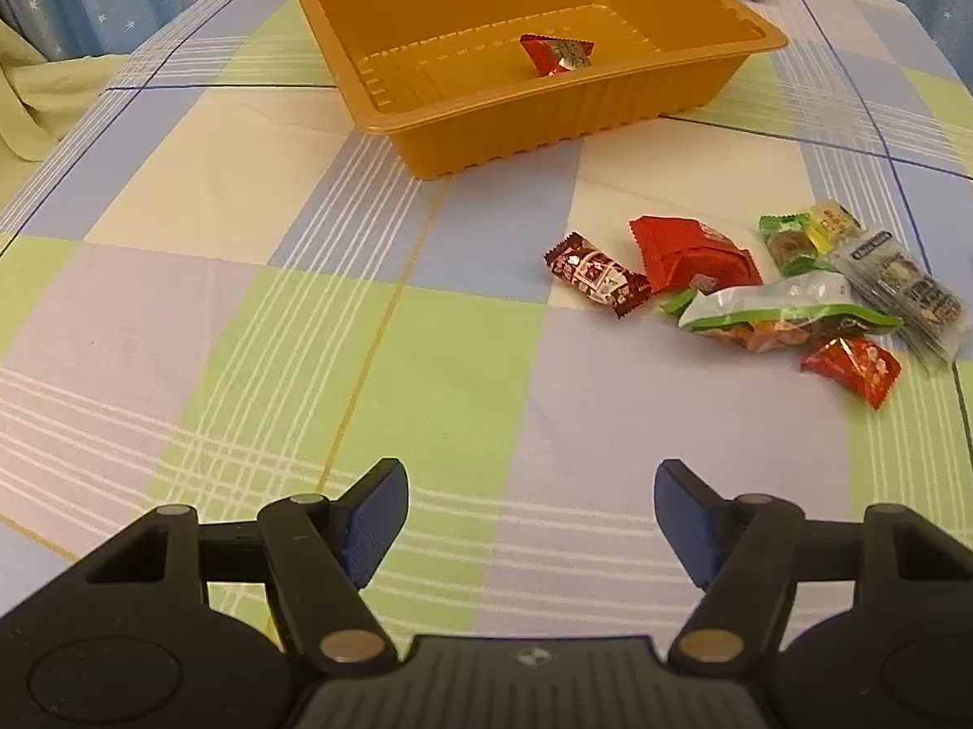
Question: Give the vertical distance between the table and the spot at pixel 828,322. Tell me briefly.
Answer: It's 2.3 cm up.

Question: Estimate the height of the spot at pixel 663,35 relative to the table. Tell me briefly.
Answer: Its height is 1.8 cm.

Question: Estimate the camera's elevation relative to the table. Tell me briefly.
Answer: It's 22.5 cm up.

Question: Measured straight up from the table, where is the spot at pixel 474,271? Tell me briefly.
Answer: It's 0.0 cm up.

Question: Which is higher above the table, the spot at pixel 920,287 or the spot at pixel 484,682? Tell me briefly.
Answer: It's the spot at pixel 484,682.

